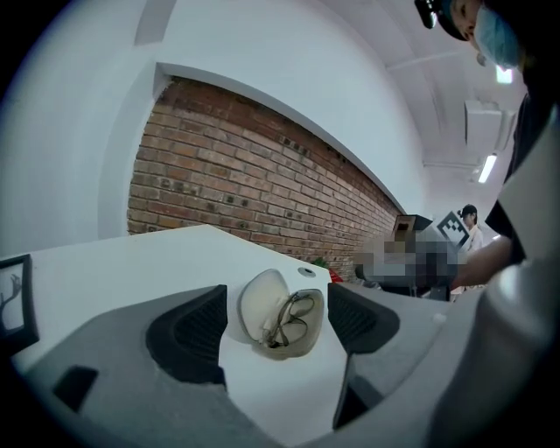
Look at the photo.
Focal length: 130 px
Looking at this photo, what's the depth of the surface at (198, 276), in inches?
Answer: around 10.2 inches
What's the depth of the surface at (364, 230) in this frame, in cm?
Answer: around 132.2 centimeters
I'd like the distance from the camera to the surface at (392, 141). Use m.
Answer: around 1.033 meters
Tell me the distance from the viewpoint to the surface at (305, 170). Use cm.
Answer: around 81.0 centimeters
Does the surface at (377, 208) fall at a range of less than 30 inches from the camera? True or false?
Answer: false
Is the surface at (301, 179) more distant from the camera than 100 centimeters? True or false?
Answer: false
